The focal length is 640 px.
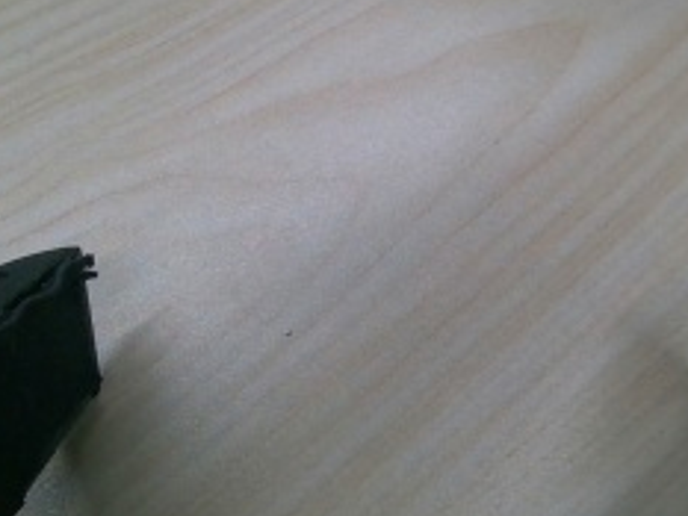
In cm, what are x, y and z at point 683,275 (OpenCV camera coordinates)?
(5.6, 0.3, 10.5)

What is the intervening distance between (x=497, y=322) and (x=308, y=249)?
1.30 inches

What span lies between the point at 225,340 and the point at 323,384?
1.7 centimetres

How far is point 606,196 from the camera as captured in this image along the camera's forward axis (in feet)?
0.364

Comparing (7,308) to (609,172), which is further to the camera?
(609,172)

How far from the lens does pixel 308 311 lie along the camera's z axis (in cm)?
10.3

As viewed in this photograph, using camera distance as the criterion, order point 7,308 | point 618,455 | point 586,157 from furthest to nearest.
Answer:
point 586,157 > point 618,455 > point 7,308

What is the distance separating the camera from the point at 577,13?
0.128 meters

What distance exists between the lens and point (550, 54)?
0.406ft

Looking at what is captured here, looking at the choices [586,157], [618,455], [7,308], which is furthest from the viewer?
[586,157]

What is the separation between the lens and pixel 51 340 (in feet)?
0.251

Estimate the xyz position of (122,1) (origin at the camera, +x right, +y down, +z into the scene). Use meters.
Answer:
(-0.046, -0.053, 0.131)

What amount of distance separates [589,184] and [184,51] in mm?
81

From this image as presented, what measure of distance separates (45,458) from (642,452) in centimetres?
8.1

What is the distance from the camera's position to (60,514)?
0.091 meters

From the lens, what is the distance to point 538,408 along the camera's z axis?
0.316ft

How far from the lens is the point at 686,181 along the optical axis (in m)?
0.112

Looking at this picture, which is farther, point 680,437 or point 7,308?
point 680,437

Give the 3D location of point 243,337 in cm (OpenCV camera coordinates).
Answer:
(-1.6, 1.2, 10.2)

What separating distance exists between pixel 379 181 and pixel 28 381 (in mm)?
64

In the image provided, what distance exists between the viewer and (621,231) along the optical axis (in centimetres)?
10.8

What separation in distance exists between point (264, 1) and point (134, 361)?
0.253 ft
